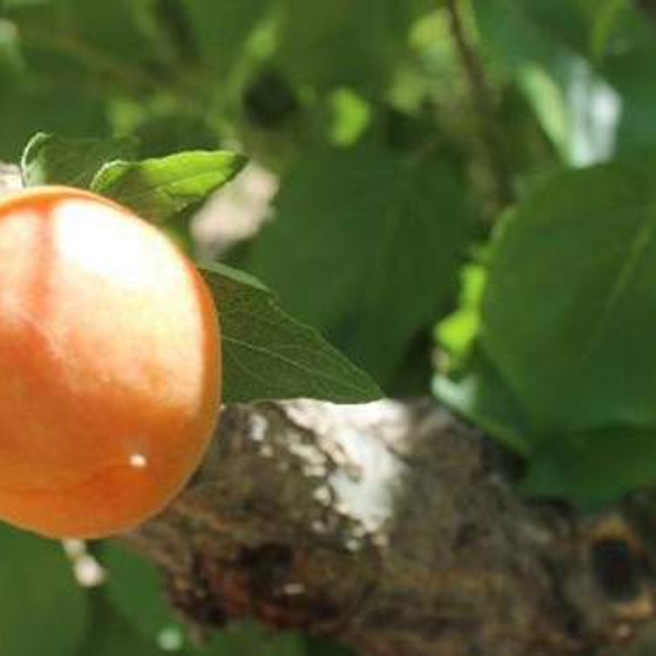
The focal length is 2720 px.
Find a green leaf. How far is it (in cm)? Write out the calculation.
Position in the image: (366, 250)
Edges: (357, 362), (374, 149)
Apparent size = √((374 - 357)² + (362 - 149)²) = 214 px
Physical size ≈ 5.1 cm
Depth = focal length × physical size / apparent size = 2720 × 5.1 / 214 = 64.8 cm
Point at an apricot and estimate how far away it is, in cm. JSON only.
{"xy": [66, 357], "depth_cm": 36.5}
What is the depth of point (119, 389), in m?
0.365
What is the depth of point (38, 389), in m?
0.365
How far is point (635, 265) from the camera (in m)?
0.591
